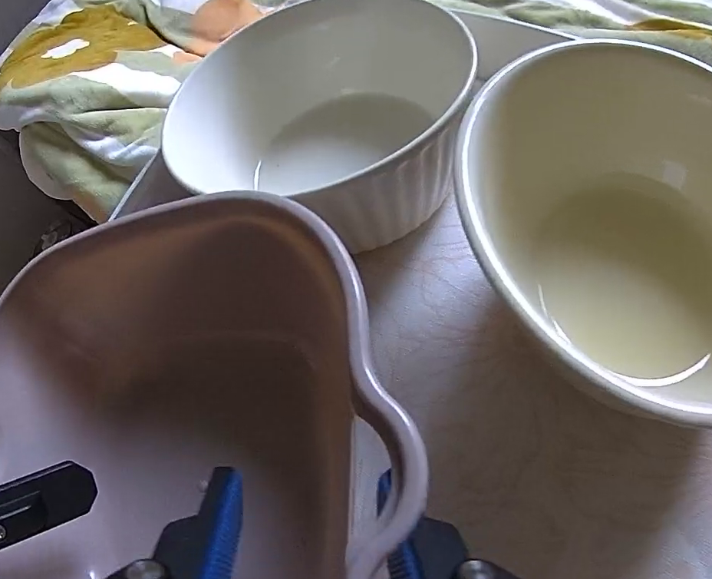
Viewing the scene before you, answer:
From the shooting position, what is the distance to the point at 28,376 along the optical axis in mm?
147

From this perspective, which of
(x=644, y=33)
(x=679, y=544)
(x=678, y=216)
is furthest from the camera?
(x=644, y=33)

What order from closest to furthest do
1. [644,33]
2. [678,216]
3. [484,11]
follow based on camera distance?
1. [678,216]
2. [644,33]
3. [484,11]

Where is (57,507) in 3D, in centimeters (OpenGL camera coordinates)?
(-9.3, -6.6, -11.4)

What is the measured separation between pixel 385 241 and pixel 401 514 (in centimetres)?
11.1

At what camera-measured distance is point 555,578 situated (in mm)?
109

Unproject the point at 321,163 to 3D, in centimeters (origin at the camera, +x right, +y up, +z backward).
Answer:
(-1.4, 5.5, -19.9)

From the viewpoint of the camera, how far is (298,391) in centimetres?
15.4

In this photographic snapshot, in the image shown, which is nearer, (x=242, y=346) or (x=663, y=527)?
(x=663, y=527)

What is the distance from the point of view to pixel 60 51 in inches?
21.28

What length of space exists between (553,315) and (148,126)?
448 mm

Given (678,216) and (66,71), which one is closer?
(678,216)

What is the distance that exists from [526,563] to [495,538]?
0.013m

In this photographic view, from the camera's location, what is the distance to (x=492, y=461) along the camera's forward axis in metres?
0.130

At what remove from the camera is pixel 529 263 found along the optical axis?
15.1 cm

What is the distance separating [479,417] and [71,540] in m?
0.156

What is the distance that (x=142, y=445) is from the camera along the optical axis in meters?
0.161

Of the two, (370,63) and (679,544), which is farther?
(370,63)

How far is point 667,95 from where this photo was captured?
0.122m

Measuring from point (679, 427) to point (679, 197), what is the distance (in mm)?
80

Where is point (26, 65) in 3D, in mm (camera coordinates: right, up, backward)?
(-468, 360, -517)

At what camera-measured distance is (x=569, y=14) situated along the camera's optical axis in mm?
438

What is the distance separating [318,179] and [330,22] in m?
0.077
